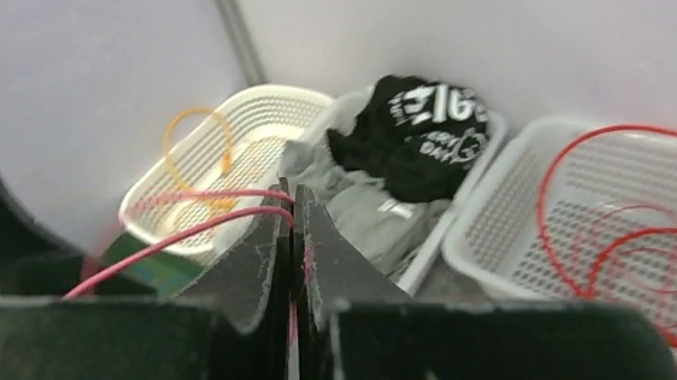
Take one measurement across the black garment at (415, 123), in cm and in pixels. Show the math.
True size ~ 13.9 cm
Edges: (383, 177), (440, 83)
Apparent size = sqrt((440 - 383)**2 + (177 - 83)**2) = 110 px
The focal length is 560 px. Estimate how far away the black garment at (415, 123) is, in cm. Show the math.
Depth = focal length * true size / apparent size = 560 * 13.9 / 110 = 70.8 cm
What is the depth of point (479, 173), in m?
0.660
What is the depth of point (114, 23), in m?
0.800
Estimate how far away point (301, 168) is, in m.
0.743
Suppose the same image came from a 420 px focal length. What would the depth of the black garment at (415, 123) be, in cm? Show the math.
Depth = focal length * true size / apparent size = 420 * 13.9 / 110 = 53.1 cm
